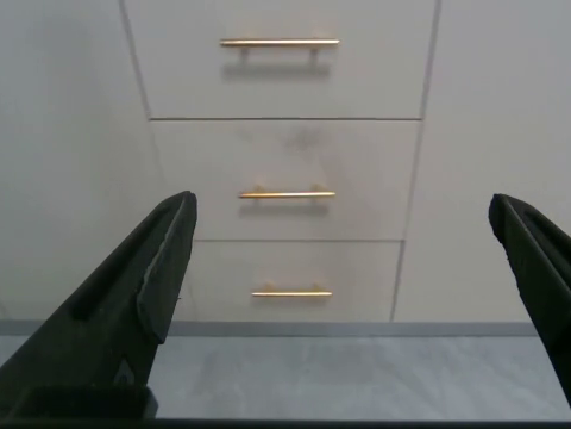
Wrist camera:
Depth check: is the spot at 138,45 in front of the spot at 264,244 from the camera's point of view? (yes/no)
yes

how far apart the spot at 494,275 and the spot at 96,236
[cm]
about 79.3 centimeters

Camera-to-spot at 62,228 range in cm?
about 75.5 centimeters

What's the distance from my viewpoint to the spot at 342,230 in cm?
about 72.5 centimeters

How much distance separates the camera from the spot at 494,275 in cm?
about 78.1 centimeters

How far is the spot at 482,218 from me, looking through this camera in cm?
about 68.9 centimeters

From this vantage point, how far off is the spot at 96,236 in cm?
about 76.2 centimeters

